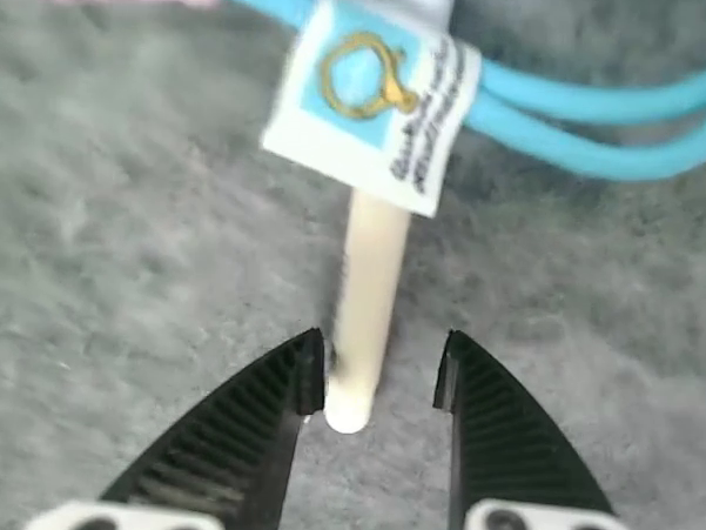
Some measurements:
**how far away is pixel x=249, y=394 from the camera in this shot**
0.104 meters

**Work out how far pixel x=129, y=342 is from the camera's viewpoint.**
0.131 meters

**how much deeper in the frame is pixel x=281, y=296 than pixel x=202, y=422**
0.028 meters

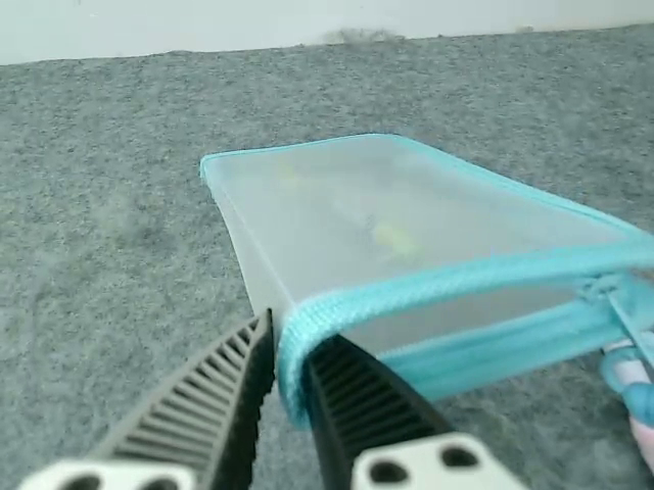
**how far away is pixel x=141, y=475 from the camera in this shot**
0.069 meters

**Work out how far pixel x=84, y=409 is from the camera's viewpoint.**
0.201 meters

**how much deeper in the frame is pixel x=467, y=53 than pixel x=408, y=472**
0.298 meters

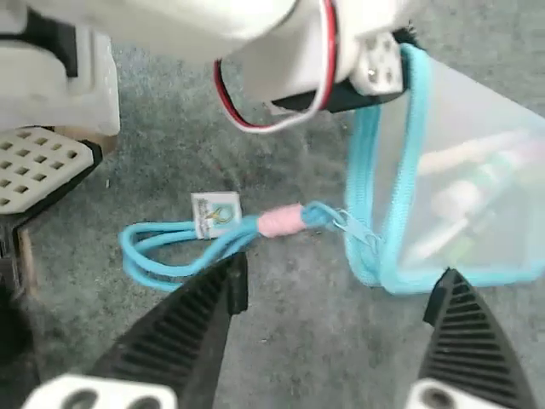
**how far away is pixel x=211, y=145 from the camera in this shot**
0.251 meters

**Work out how far pixel x=252, y=120 is from the camera's viewpoint.**
0.259 meters

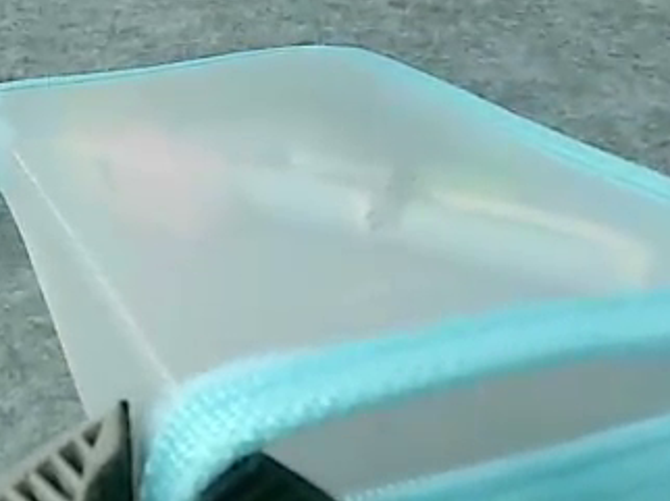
**how far away is pixel x=635, y=88 from the camera in this shot**
0.305 meters

**Work out how far pixel x=652, y=86 is from the camera's viewpoint.**
0.306 meters

